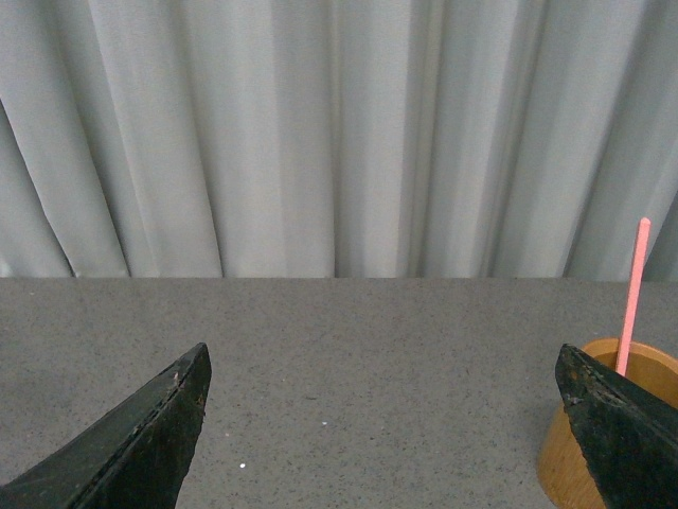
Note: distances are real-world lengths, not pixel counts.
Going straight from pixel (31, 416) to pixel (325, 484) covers 311 millimeters.
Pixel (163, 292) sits 609 millimeters from the camera.
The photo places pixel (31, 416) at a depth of 427 millimeters.
